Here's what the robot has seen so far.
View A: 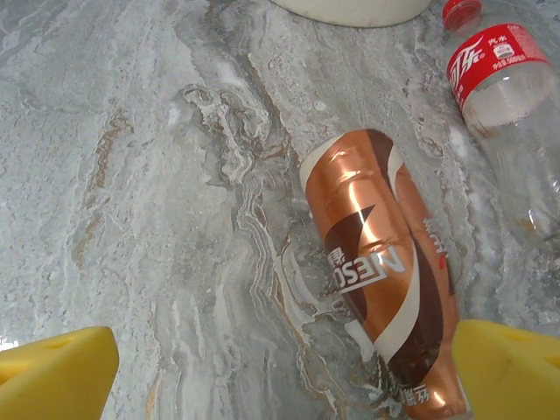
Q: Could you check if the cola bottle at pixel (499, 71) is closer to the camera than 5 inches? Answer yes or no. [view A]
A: no
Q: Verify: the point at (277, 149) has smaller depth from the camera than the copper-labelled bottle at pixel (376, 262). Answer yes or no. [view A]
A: no
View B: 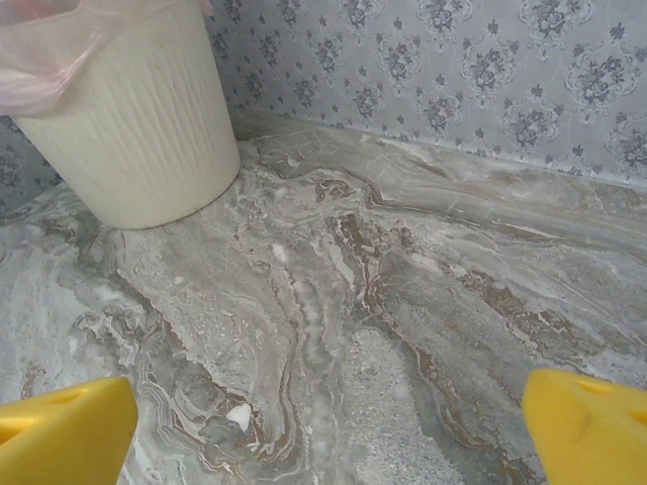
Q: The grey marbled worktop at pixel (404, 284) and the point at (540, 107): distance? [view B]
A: approximately 10.8 inches
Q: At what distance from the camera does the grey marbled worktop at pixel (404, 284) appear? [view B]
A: approximately 14.9 inches
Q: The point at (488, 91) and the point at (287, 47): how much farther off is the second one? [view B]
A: approximately 5.2 inches
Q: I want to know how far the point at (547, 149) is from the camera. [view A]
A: approximately 8.9 inches
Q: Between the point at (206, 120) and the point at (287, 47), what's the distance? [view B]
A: approximately 8.7 inches
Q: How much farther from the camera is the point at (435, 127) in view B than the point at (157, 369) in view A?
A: 15.1 inches
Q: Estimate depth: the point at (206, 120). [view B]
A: approximately 18.9 inches
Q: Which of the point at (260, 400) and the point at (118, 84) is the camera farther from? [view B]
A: the point at (118, 84)
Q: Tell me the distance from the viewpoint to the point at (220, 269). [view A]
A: approximately 7.8 inches
